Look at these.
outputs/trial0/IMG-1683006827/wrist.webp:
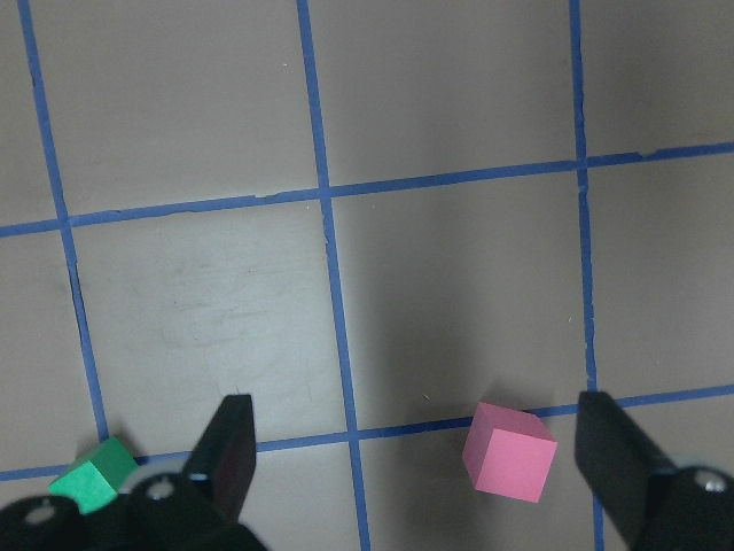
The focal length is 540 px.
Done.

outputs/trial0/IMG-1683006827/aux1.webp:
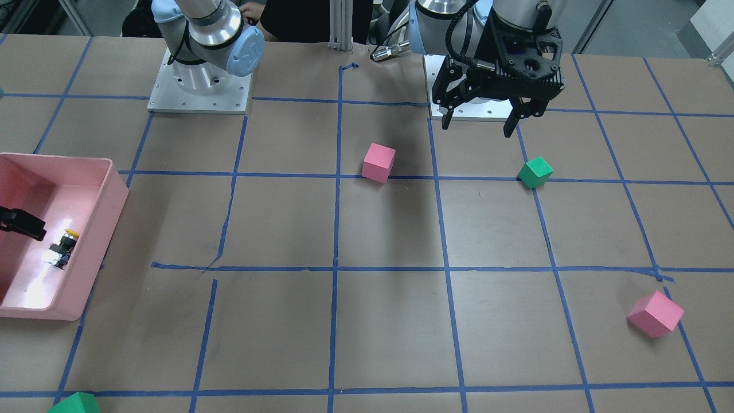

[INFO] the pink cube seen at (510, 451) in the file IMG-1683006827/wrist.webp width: 82 mm
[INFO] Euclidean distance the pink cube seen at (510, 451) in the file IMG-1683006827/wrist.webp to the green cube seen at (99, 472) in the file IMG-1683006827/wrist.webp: 365 mm
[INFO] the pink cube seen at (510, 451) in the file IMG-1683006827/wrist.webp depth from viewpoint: 474 mm
